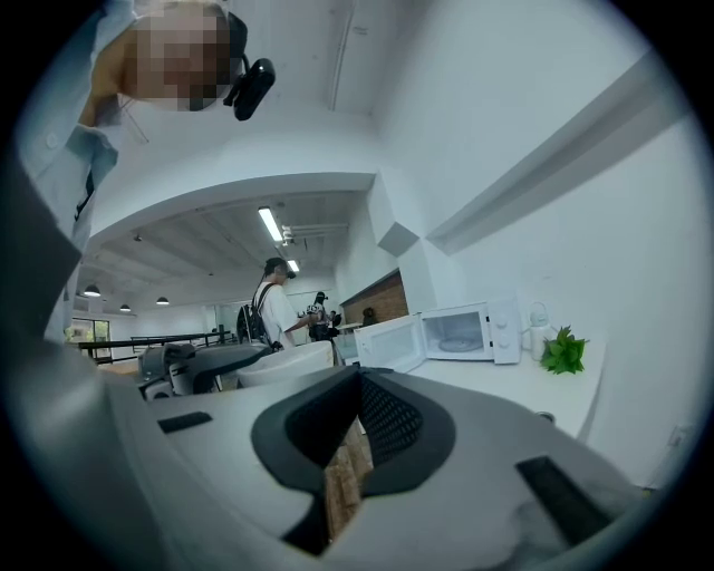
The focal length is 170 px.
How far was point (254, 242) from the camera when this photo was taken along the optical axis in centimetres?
357.7

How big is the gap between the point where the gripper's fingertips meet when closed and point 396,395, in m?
0.045

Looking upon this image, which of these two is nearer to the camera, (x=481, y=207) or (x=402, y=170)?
(x=481, y=207)

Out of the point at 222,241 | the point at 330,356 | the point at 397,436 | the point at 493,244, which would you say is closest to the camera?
the point at 397,436

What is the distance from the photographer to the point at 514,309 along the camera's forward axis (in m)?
0.453

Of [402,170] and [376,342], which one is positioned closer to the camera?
[376,342]

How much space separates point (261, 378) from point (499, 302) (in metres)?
0.686

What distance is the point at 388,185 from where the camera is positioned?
3.573ft

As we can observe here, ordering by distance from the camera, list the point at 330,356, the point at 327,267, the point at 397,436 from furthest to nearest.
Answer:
the point at 327,267, the point at 330,356, the point at 397,436

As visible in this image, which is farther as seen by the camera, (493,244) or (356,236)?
(356,236)

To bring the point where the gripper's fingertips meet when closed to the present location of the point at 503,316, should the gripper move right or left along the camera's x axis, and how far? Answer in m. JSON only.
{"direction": "right", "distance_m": 0.513}

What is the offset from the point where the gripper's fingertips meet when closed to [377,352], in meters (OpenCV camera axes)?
(0.078, 0.219, 0.517)

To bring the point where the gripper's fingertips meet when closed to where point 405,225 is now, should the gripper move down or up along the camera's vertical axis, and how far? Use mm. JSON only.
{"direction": "up", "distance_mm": 425}

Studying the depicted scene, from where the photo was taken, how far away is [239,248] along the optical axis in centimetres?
362.4

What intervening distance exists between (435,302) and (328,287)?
13.901ft

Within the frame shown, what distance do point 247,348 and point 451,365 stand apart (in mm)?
761

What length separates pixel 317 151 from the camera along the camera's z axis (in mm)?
1116

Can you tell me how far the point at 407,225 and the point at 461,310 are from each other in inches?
25.52

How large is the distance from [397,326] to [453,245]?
26.64 inches

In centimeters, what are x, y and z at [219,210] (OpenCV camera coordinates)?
(-242.7, -126.6, 228.9)

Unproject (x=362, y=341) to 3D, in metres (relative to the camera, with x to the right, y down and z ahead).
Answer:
(0.010, 0.216, 0.599)

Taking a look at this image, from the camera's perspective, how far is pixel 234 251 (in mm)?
3708

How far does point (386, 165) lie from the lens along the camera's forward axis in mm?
1145

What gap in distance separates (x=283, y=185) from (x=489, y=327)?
1537 mm

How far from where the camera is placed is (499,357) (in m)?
0.484

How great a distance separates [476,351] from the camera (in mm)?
581

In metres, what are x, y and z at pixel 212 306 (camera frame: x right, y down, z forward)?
(-4.326, 0.680, 4.024)
